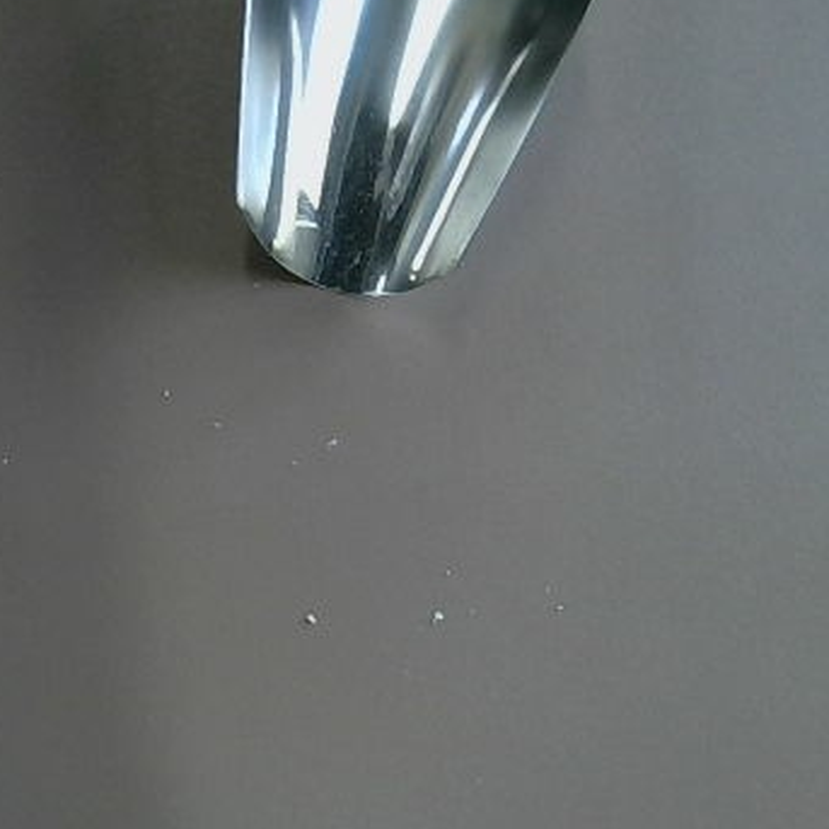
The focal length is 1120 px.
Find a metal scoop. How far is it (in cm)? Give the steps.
Pixel: (402, 42)
Edge pixels: (243, 99), (538, 110)
Span in the image = √((538 − 243)² + (110 − 99)²) = 295 px
Real span ≈ 8.5 cm
Depth = focal length × real span ÷ span in the image = 1120 × 8.5 ÷ 295 = 32.3 cm
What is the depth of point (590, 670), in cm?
34.7
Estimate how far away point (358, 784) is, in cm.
34.8
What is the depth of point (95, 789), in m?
0.347
